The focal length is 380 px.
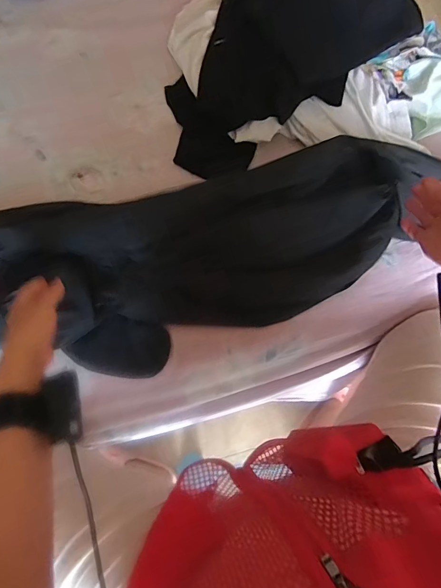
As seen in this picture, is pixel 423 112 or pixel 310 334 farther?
pixel 423 112

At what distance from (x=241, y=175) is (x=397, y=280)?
33.5 cm

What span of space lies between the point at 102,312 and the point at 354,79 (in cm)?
64.4

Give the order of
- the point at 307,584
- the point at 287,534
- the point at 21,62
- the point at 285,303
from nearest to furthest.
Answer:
1. the point at 307,584
2. the point at 287,534
3. the point at 285,303
4. the point at 21,62

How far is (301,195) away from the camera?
66.8 centimetres

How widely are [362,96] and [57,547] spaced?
2.846 ft

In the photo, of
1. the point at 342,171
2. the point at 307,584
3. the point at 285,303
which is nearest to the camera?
the point at 307,584

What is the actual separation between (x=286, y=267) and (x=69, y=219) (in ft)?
1.30

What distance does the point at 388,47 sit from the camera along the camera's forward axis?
28.34 inches

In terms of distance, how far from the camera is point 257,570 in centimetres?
31.2

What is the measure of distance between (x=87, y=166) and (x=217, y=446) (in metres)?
0.78

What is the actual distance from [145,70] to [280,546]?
844mm

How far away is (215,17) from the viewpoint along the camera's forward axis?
696 mm

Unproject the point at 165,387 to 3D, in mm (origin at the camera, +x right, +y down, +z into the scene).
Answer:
(-94, 158, 650)

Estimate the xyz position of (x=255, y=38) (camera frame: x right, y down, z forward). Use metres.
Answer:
(0.062, -0.463, 0.654)

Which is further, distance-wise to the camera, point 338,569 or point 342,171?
point 342,171

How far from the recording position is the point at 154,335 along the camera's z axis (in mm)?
624

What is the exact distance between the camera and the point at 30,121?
734mm

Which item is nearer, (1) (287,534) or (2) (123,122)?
(1) (287,534)

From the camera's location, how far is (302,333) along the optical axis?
66.3cm

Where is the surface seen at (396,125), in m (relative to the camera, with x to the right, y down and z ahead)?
(0.340, -0.328, 0.725)

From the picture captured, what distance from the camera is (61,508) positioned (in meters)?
0.51

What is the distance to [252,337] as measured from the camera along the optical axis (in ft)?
2.12
